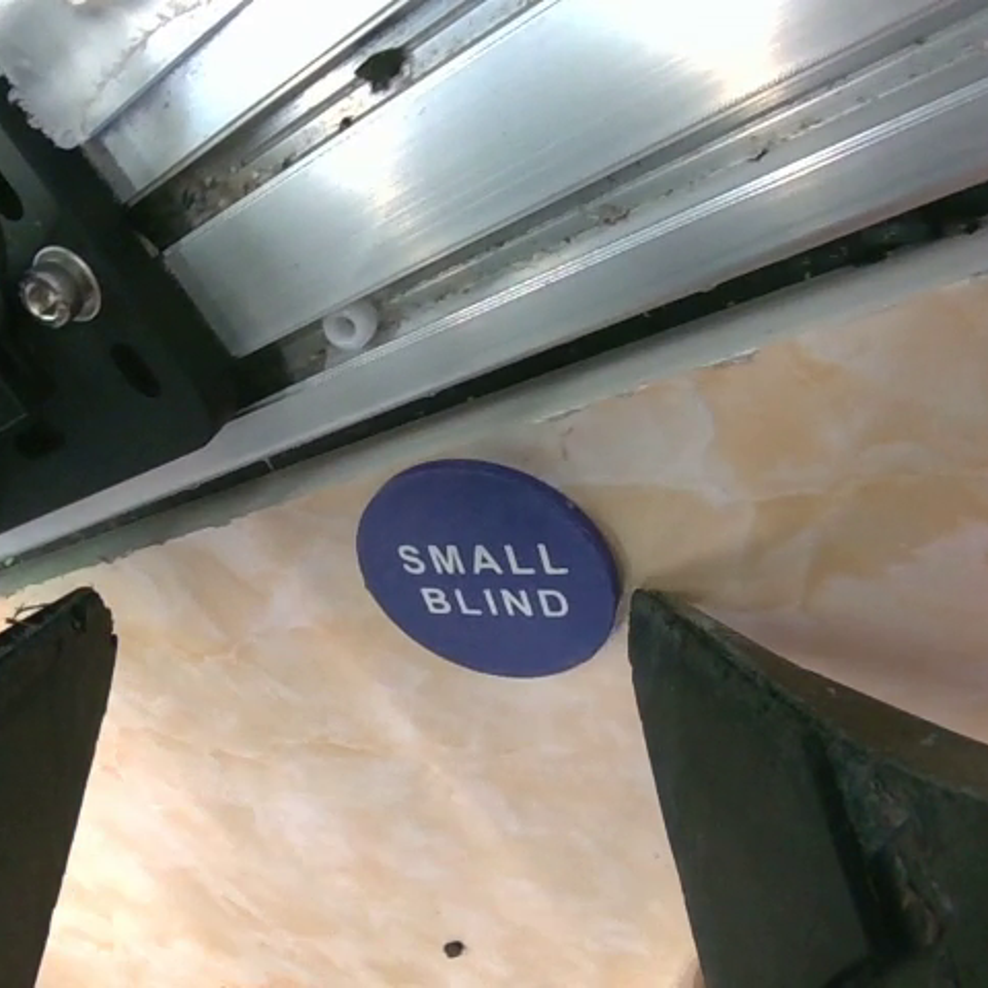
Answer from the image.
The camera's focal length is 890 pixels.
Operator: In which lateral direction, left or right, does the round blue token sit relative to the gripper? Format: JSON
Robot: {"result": "right"}
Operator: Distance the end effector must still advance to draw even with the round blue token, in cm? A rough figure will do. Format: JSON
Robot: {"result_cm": 1}
